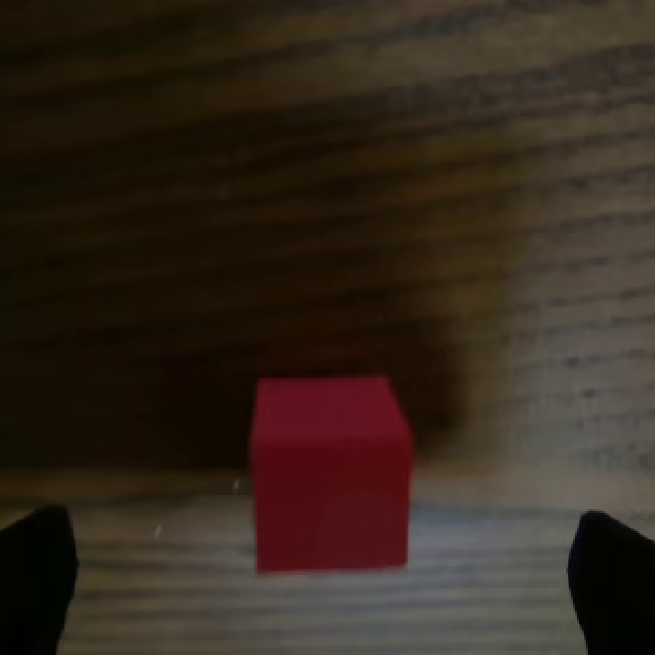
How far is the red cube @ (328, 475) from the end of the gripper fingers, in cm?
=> Around 1.3 cm to the red cube @ (328, 475).
